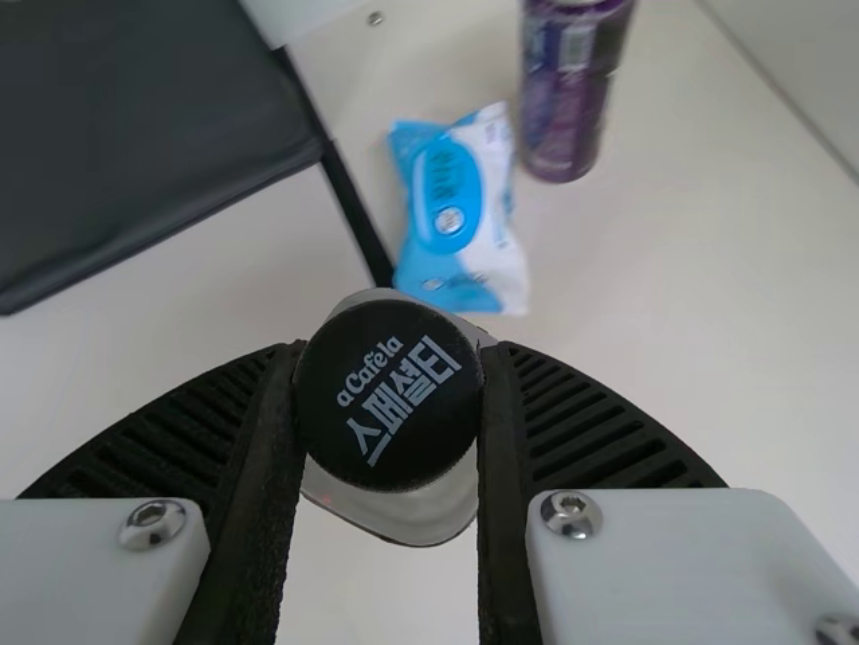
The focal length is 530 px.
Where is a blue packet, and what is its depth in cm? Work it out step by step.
Pixel: (461, 265)
Opposite edges: (444, 125), (465, 312)
Apparent span = √((465 - 444)² + (312 - 125)²) = 188 px
Actual span ≈ 12.5 cm
Distance from the camera = focal length × actual span / apparent span = 530 × 12.5 / 188 = 35.2 cm
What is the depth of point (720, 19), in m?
0.399
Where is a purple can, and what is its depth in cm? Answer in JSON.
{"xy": [573, 39], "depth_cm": 25.3}
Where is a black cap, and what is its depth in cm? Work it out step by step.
Pixel: (389, 382)
Opposite edges: (387, 300), (387, 489)
Apparent span = 489 - 300 = 189 px
Actual span ≈ 3.6 cm
Distance from the camera = focal length × actual span / apparent span = 530 × 3.6 / 189 = 10.1 cm
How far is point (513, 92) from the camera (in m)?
0.410
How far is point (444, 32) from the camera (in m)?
0.437
